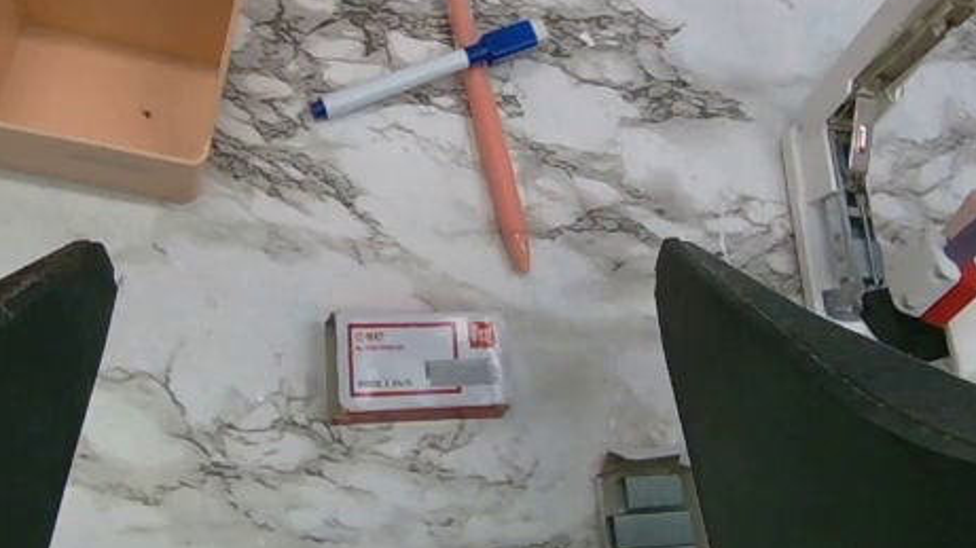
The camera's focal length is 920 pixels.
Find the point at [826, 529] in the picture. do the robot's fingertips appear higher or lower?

higher

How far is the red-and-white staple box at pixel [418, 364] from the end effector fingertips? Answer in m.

0.203

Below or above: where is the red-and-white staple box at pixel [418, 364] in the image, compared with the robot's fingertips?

below

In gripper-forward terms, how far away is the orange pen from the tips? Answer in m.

0.181

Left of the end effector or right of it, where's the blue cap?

right

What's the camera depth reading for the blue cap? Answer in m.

0.401

